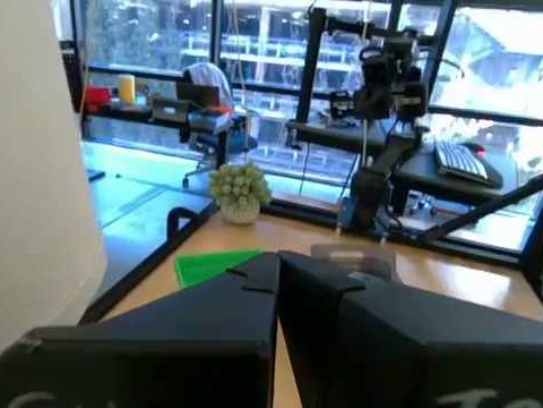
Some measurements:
Is it the case that pixel (x=132, y=58) is closer to the camera than pixel (x=138, y=115)?
1) Yes 2) No
Answer: 2)
Which one is closer up, pixel (x=294, y=76) or pixel (x=194, y=127)?
1) pixel (x=294, y=76) 2) pixel (x=194, y=127)
Answer: 2)
Estimate the camera's range to pixel (x=201, y=198).
1) 7.0 m 2) 13.7 m 3) 26.9 m 4) 3.6 m
Answer: 4)
Tell me how far into the scene pixel (x=484, y=61) sits, measured from the camera.
1) 3.4 m 2) 15.2 m 3) 7.2 m 4) 1.6 m
Answer: 1)
Give me the depth of pixel (x=286, y=99).
1) 6.8 m 2) 3.5 m
Answer: 2)
what is distance between pixel (x=201, y=198) and pixel (x=294, y=76)
1) 0.9 m 2) 1.5 m 3) 2.4 m
Answer: 2)
Tell me the distance between pixel (x=132, y=58) and pixel (x=138, y=115).
1) 1.6 m 2) 0.9 m
Answer: 1)
Give an estimate of the distance between pixel (x=484, y=61) and pixel (x=194, y=127).
1) 2.8 m 2) 1.7 m 3) 0.6 m 4) 1.0 m
Answer: 1)
